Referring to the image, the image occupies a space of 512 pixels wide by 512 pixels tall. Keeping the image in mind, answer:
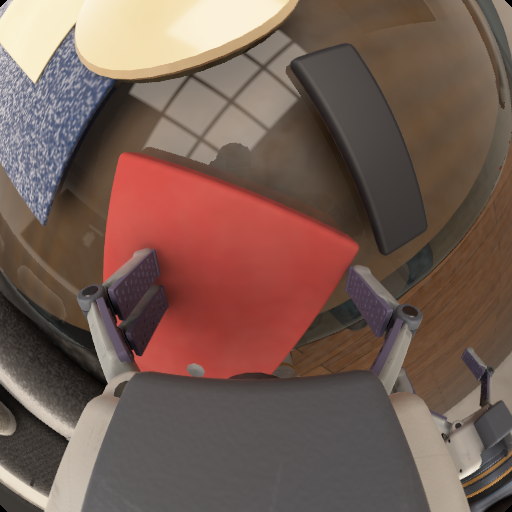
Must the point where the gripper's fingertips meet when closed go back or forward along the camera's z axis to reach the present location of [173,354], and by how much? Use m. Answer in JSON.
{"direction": "forward", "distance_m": 0.031}

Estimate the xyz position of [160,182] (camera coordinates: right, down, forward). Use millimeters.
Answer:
(-53, -41, 107)

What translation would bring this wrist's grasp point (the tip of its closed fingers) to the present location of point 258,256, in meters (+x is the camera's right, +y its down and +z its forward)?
(0.002, -0.014, -0.006)

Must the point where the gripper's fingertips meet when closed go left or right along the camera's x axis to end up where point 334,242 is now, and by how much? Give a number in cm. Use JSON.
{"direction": "right", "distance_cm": 4.8}

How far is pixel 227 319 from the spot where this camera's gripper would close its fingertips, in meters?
0.038

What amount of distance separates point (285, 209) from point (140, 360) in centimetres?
18.7

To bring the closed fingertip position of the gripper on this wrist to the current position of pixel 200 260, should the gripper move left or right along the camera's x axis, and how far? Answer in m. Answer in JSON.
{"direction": "left", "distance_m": 0.032}

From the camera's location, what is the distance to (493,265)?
0.701 metres

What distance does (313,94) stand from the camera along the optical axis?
0.097 m

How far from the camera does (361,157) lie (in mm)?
110

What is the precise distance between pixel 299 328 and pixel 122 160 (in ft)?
0.531

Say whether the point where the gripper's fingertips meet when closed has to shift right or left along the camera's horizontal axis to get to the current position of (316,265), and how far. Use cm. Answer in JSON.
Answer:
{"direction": "right", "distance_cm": 3.8}

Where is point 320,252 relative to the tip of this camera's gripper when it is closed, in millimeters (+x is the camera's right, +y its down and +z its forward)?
(40, -17, -7)

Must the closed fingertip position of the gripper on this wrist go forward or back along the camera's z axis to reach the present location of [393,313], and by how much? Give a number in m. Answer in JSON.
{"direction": "back", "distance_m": 0.042}

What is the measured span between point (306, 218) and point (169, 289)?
3.88 inches

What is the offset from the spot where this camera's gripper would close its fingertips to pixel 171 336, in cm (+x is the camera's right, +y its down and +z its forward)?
(-6.6, 4.9, 2.1)

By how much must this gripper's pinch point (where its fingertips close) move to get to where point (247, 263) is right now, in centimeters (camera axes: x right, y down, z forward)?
(-0.4, -1.0, -0.5)

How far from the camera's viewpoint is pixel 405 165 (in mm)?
110

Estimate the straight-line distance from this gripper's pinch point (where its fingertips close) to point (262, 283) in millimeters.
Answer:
6

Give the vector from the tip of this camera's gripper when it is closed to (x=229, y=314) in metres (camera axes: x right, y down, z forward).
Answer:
(-0.017, 0.025, 0.011)
